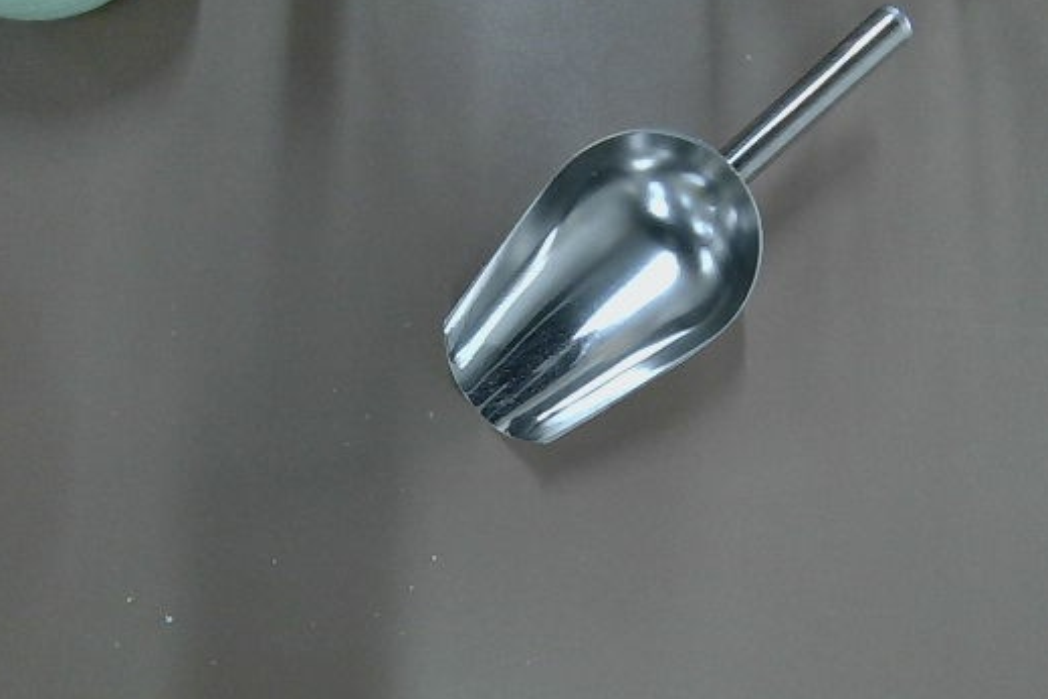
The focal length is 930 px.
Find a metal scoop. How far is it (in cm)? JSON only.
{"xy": [608, 289], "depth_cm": 39.7}
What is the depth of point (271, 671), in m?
0.404
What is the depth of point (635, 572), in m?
0.411
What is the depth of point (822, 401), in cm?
42.0
